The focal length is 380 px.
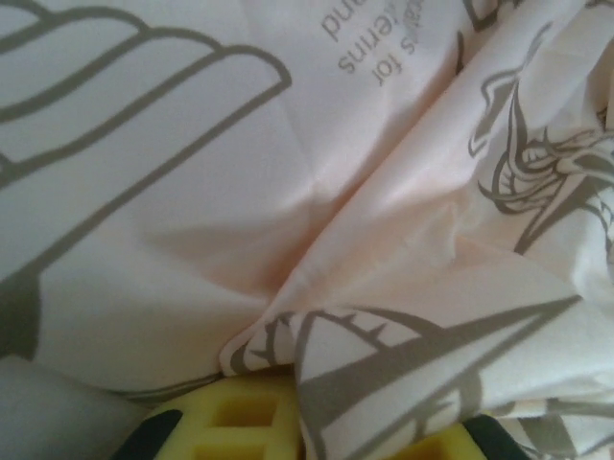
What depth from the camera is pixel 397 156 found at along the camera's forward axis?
0.082 metres

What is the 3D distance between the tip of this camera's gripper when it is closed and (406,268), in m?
0.036

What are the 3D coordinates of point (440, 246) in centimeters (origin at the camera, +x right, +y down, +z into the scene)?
(2.8, 0.4, 8.3)

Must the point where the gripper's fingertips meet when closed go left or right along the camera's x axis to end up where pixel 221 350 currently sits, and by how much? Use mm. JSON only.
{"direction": "left", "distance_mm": 20}

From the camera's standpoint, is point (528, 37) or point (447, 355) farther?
point (528, 37)

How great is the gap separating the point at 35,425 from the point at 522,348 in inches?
3.33

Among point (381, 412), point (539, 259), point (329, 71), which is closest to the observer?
point (381, 412)

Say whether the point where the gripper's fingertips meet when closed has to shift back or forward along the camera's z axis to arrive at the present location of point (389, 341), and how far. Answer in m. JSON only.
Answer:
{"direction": "back", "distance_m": 0.031}

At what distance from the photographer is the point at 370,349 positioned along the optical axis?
0.201 feet

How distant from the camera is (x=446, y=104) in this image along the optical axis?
84 millimetres

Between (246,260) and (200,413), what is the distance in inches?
1.17

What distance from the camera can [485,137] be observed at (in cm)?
9.4

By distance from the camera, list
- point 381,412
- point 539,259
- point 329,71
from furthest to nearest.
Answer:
point 539,259 > point 329,71 > point 381,412

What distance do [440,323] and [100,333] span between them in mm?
60

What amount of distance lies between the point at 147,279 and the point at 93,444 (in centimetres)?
3.4

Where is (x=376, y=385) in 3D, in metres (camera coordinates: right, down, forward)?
(0.010, 0.024, 0.057)

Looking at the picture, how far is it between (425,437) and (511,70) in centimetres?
8.1

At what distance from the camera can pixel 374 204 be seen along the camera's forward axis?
0.079m

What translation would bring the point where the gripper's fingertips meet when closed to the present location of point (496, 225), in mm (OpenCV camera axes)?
(54, -36, 20)

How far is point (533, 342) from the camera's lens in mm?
62

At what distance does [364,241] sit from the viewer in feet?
0.258

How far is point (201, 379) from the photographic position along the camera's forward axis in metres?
0.076

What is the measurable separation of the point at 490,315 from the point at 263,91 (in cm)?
6.0

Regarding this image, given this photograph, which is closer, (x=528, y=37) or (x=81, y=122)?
(x=81, y=122)

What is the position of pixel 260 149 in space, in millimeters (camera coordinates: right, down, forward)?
(-10, -16, 76)

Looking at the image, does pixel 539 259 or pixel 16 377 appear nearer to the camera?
pixel 16 377

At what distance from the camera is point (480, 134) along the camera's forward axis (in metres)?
0.092
